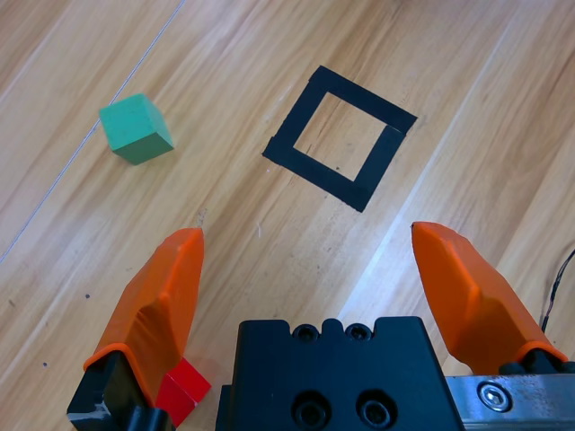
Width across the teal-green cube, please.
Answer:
approx. 5.2 cm
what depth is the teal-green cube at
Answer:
approx. 28.7 cm
